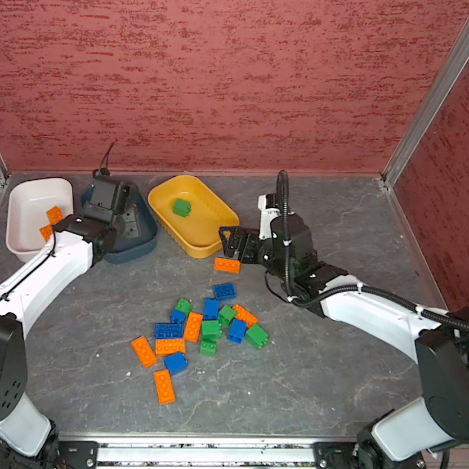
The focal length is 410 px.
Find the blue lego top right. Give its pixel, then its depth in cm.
(222, 291), 97.5 cm
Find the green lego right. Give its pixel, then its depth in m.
(256, 334), 0.899 m
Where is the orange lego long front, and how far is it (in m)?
(163, 384), 0.845 m
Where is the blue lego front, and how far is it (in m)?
(177, 363), 0.878 m
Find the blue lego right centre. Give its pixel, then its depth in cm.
(236, 335), 89.6 cm
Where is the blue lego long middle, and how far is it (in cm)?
(161, 331), 91.8 cm
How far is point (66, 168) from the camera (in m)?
1.27
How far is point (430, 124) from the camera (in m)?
1.08
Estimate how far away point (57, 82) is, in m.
1.03
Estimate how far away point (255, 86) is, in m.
1.02
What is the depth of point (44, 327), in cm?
94.0
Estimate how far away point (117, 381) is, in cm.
85.9
